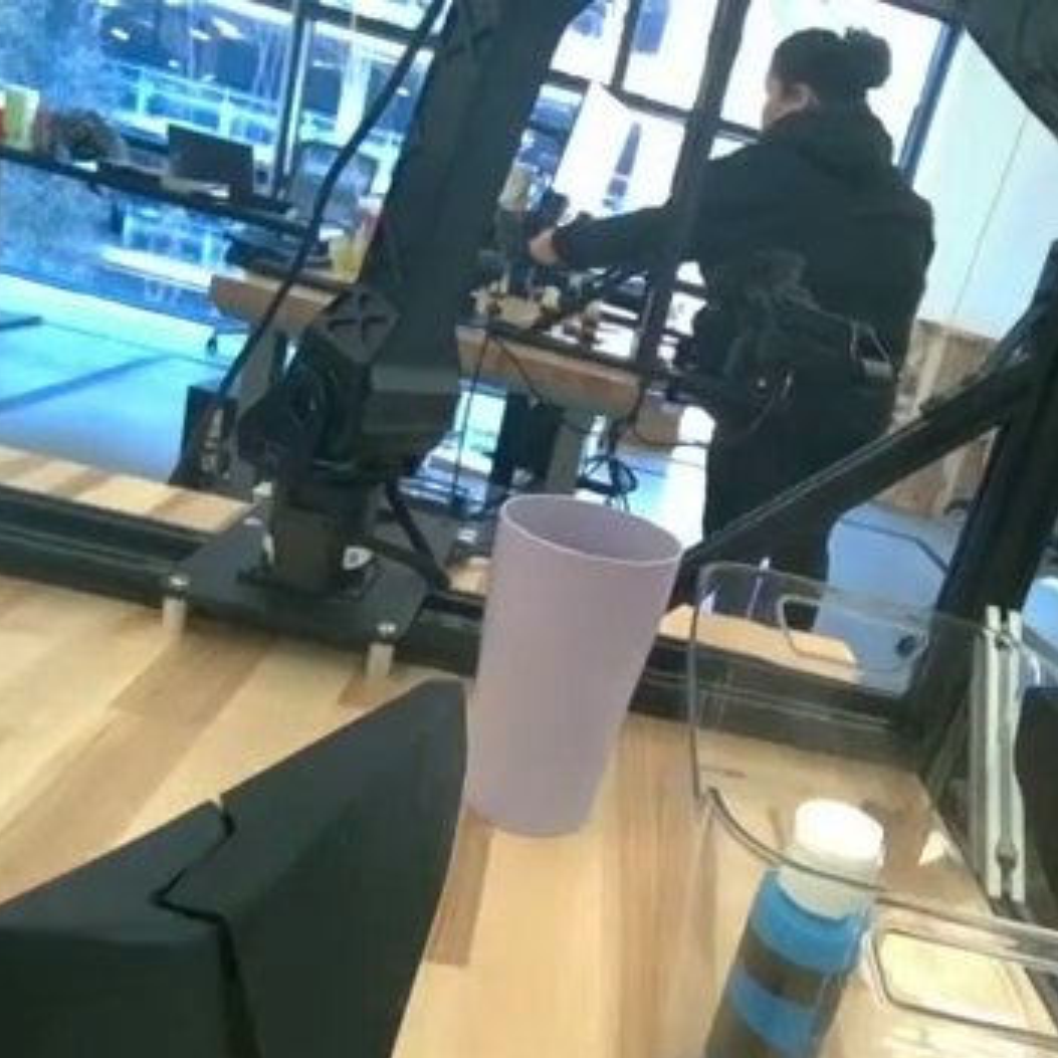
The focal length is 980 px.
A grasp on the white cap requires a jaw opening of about 1.0 in.
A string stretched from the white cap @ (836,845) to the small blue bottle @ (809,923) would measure 0.9 in.
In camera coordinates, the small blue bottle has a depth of 10.6 in.
